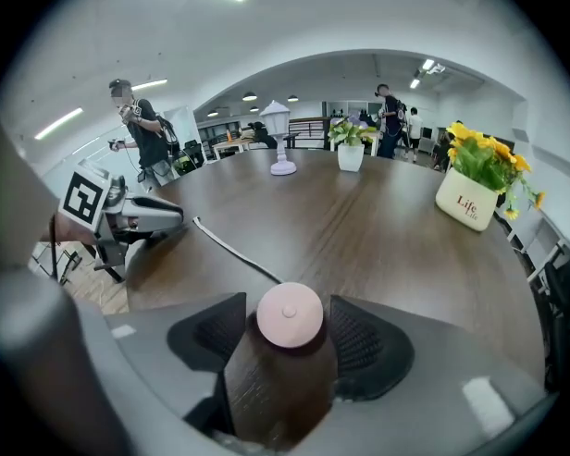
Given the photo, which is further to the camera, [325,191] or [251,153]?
[251,153]

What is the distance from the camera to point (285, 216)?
0.218 m

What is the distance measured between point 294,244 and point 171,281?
0.530 ft

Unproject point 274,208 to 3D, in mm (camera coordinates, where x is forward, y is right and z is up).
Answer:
(241, -19, 34)

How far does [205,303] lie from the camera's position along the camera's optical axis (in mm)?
64

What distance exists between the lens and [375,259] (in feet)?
0.447

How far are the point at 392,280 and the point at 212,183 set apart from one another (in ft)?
1.626

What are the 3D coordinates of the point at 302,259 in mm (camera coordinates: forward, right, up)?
(151, 19, -35)

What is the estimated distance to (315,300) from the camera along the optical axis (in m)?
0.091

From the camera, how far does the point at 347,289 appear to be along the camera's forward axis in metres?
0.116

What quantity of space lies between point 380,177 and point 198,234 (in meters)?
0.435

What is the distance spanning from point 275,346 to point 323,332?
40 mm

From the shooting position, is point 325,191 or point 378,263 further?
point 325,191

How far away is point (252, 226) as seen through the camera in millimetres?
209

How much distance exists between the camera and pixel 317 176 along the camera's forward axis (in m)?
0.344

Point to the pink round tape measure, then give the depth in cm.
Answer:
(290, 314), 8.4 cm

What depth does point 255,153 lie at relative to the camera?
0.770 m

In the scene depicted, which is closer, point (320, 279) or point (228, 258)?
point (320, 279)
